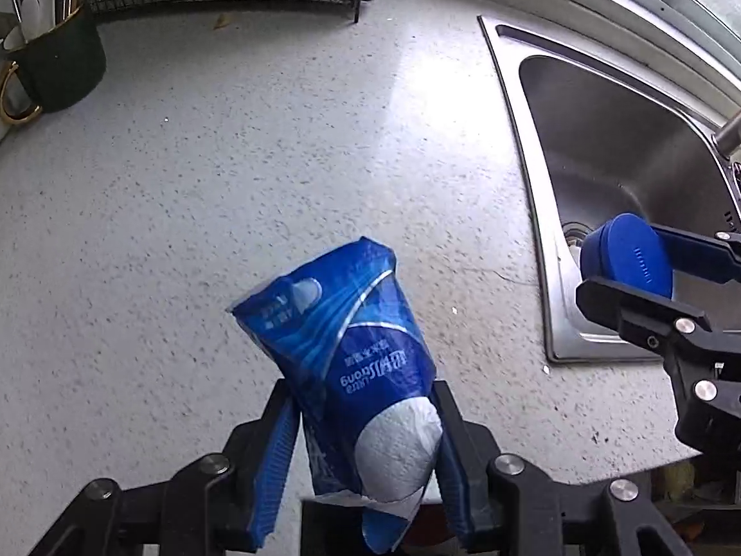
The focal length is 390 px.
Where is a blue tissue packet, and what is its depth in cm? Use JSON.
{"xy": [337, 326], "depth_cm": 10.0}
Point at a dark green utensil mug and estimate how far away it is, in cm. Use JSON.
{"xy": [58, 65], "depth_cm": 20.9}
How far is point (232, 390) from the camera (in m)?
0.192
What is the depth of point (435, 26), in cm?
33.1
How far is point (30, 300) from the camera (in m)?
0.188
